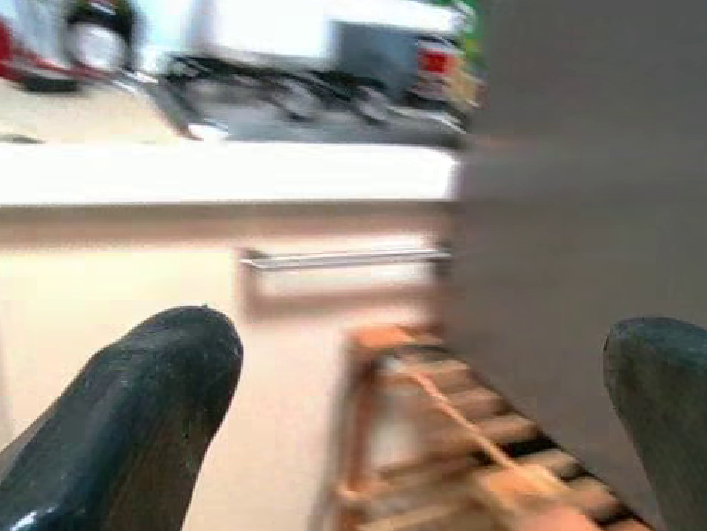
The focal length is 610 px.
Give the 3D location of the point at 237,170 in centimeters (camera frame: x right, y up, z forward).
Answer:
(-8.8, 7.2, 47.2)

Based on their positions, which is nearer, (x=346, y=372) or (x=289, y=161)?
(x=289, y=161)

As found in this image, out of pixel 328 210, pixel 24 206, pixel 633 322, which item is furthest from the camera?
pixel 328 210

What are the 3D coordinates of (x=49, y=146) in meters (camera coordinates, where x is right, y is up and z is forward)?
(-0.206, 0.081, 0.423)

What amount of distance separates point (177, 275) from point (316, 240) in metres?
0.118

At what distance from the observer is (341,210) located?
0.526 metres

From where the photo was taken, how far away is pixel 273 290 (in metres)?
0.536

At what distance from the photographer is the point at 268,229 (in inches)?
20.10

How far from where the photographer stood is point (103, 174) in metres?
0.439

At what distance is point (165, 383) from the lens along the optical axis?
0.241 ft

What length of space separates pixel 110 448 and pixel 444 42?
88.6 cm

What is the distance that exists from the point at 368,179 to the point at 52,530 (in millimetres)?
471

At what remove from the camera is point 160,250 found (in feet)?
1.594

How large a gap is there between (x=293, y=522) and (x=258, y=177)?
0.391 metres

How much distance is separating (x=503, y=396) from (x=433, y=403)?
0.057m

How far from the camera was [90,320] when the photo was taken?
0.488m

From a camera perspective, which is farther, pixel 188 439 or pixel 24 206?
pixel 24 206

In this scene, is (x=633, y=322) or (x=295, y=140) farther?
(x=295, y=140)

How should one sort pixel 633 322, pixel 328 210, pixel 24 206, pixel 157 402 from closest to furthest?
1. pixel 157 402
2. pixel 633 322
3. pixel 24 206
4. pixel 328 210

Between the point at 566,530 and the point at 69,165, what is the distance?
0.402 metres

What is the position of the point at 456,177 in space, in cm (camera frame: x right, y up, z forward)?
(9.1, 7.7, 53.7)

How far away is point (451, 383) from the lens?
1.741 ft

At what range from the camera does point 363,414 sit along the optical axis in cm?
59.7
